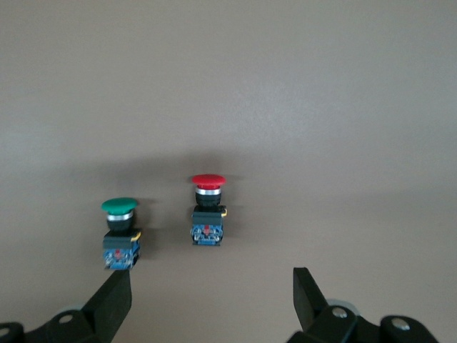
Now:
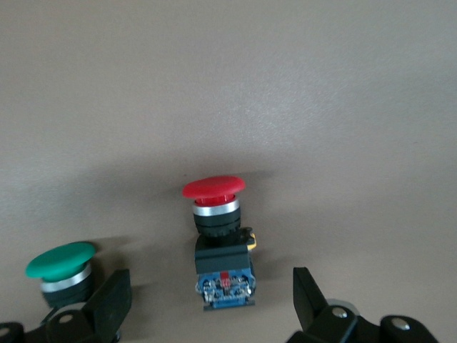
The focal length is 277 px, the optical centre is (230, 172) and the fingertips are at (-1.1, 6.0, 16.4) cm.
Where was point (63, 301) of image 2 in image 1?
[118, 227]
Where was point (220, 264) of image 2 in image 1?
[205, 221]
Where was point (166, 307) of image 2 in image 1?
[170, 243]
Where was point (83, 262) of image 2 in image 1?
[130, 209]
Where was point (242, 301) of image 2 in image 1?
[214, 242]
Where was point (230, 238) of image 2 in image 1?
[213, 208]
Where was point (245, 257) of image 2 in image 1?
[219, 219]
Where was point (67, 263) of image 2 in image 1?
[122, 207]
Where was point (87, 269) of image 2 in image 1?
[131, 213]
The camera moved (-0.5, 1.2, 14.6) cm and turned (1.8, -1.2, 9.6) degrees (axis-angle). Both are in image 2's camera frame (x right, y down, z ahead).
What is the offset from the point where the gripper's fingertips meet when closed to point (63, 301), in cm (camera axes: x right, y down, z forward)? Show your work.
In image 1: (118, 227)
Lens distortion: small
With the camera's turn undone = (118, 227) rotated by (-1.8, 1.2, -9.6) degrees = (135, 253)
Parallax in x = 135 − 63 = 72 px
Pixels from centre = 135 − 230 = -95 px
Depth = (focal length × move right − pixels from centre × move ahead) / parallax = (277 × (-0.5) − (-95) × 14.6) / 72 = (-138.5 − (-1387)) / 72 = 1248.5 / 72 = 17.3 cm
Right of the camera = (x − centre x) × depth / focal length = (63 − 230) × 17.3 / 277 = -10.4 cm
Down from the camera = (y − centre y) × depth / focal length = (301 − 172) × 17.3 / 277 = 8.1 cm
Offset = (right, down, depth) − fingertips = (-10.4, 8.1, 17.3) − (-1.1, 6.0, 16.4) = (-9.3, 2.1, 0.9) cm
Between the fingers? no
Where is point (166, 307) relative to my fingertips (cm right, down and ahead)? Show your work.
In image 1: (170, 243)
Lens distortion: small
With the camera's turn undone = (170, 243) rotated by (-1.8, 1.2, -9.6) degrees = (189, 261)
Parallax in y = 261 − 307 = -46 px
Pixels from centre = 261 − 172 = 89 px
Depth = (focal length × move down − pixels from centre × move ahead) / parallax = (277 × 1.2 − 89 × 14.6) / (-46) = (332.4 − 1299.4) / (-46) = -967 / (-46) = 21.0 cm
Right of the camera = (x − centre x) × depth / focal length = (166 − 230) × 21.0 / 277 = -4.9 cm
Down from the camera = (y − centre y) × depth / focal length = (307 − 172) × 21.0 / 277 = 10.2 cm
Offset = (right, down, depth) − fingertips = (-4.9, 10.2, 21.0) − (-1.1, 6.0, 16.4) = (-3.8, 4.2, 4.6) cm
Between the fingers? no
